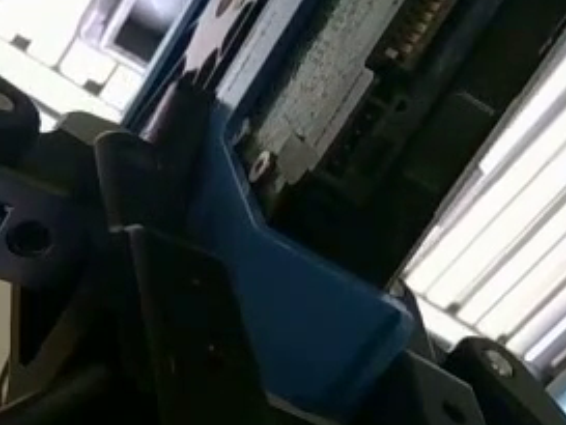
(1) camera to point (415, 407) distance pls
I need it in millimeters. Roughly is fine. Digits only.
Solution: 101
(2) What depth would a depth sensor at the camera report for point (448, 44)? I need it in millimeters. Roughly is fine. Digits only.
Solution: 117
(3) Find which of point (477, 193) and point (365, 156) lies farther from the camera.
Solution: point (477, 193)
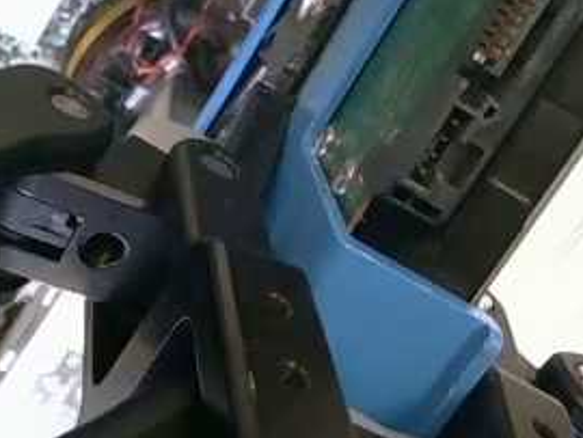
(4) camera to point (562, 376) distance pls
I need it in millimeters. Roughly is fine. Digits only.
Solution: 123
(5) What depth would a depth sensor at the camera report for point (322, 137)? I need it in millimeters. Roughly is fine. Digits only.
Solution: 135
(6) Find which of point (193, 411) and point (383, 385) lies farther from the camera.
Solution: point (383, 385)
